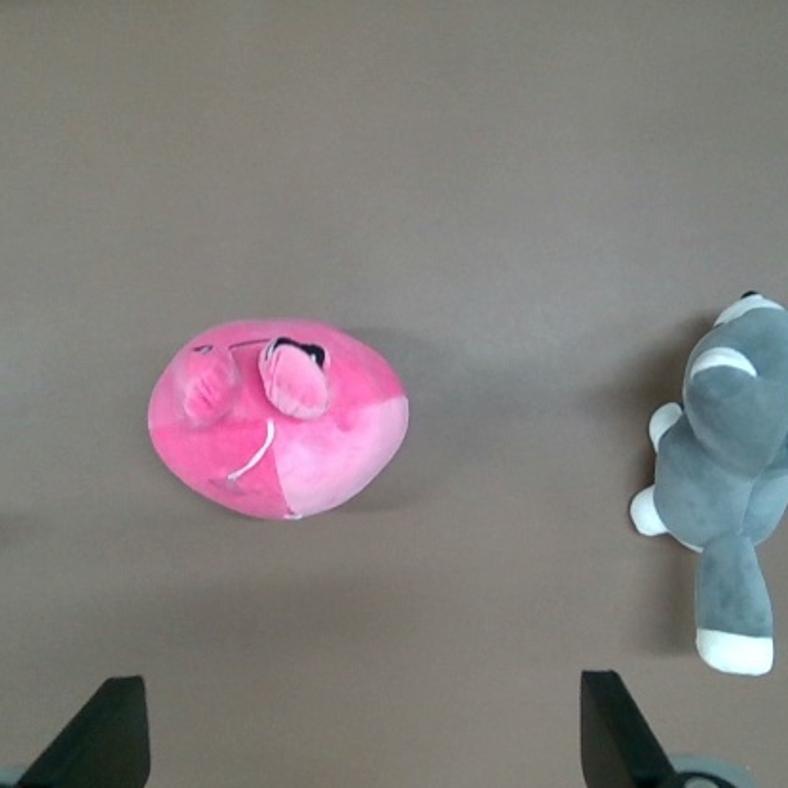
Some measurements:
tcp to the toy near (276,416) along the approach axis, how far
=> 12 inches
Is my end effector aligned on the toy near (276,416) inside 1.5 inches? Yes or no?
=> No
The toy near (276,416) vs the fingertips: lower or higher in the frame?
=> Higher
